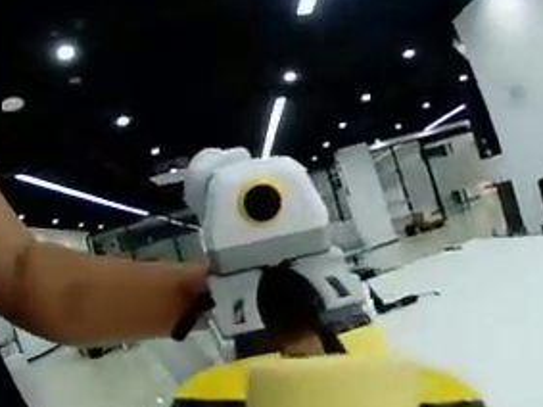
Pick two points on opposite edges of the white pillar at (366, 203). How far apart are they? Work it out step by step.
Actual size ≈ 140.1 cm
Opposite edges: (350, 146), (378, 242)
Size in the image = √((378 - 350)² + (242 - 146)²) = 100 px
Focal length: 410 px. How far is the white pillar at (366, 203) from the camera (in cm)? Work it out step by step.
Depth = focal length × actual size / size in the image = 410 × 140.1 / 100 = 574.4 cm
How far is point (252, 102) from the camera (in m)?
4.428
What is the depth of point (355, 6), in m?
3.145
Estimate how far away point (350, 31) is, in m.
3.509
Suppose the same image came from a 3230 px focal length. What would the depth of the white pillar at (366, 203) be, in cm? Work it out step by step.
Depth = focal length × actual size / size in the image = 3230 × 140.1 / 100 = 4525.2 cm
